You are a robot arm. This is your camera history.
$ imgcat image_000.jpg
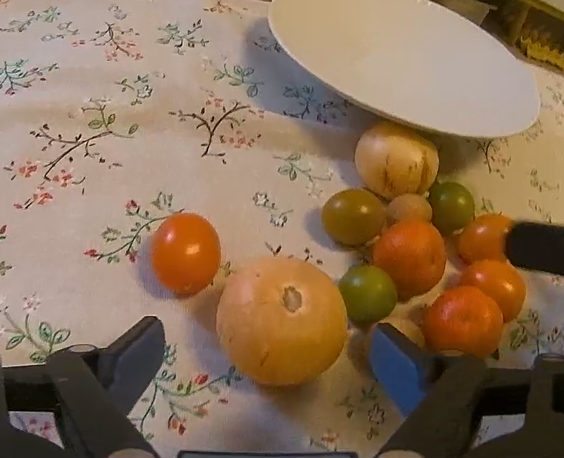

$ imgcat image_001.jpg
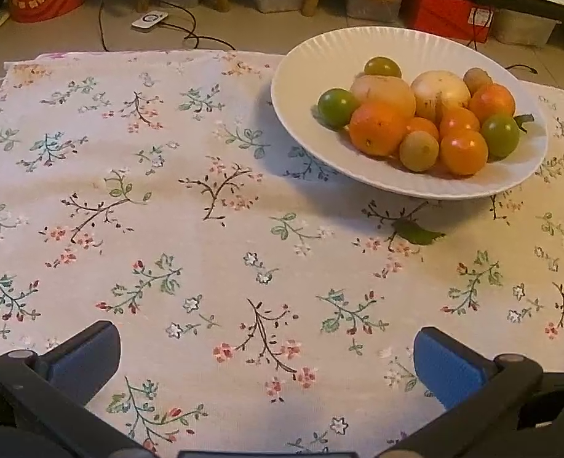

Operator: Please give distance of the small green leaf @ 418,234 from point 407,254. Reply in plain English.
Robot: Straight line: 1.9 cm.
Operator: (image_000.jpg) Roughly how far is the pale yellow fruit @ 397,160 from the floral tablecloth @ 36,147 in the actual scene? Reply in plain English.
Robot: About 19.5 cm, straight-line.
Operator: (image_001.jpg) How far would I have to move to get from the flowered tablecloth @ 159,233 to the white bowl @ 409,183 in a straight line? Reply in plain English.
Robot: Around 15.5 cm.
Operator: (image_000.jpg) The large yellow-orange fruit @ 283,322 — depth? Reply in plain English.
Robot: It's roughly 16.0 cm from the lens.
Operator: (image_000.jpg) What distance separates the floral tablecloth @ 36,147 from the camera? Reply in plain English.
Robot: Depth: 21.7 cm.
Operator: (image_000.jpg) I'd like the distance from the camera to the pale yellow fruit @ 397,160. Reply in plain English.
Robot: I'd say 24.2 cm.
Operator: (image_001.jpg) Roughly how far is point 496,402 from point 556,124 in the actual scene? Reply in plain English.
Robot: That's roughly 40.4 cm.
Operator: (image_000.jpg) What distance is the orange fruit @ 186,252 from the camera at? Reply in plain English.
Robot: The orange fruit @ 186,252 sits about 18.3 cm away.
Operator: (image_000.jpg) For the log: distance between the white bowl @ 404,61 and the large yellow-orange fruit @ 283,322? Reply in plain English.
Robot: Looks like 28.0 cm.
